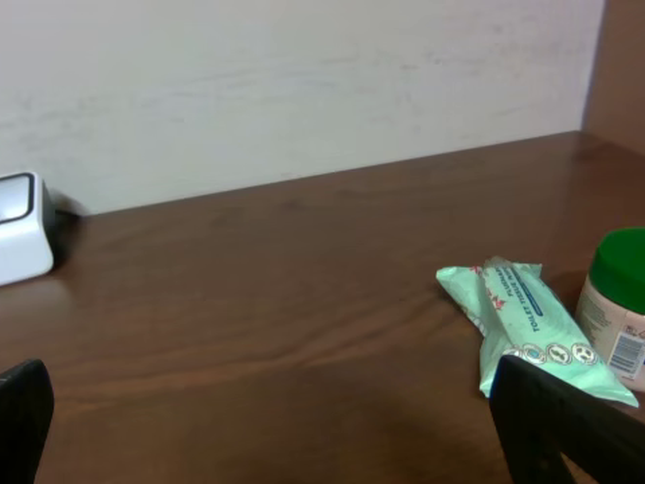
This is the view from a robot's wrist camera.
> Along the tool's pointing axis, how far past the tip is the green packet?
18.3 centimetres or so.
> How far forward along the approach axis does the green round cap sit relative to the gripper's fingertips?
14.9 centimetres ahead.
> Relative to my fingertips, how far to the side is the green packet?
Best guess: 16.4 centimetres right.
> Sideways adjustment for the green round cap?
I'd say 21.7 centimetres right.
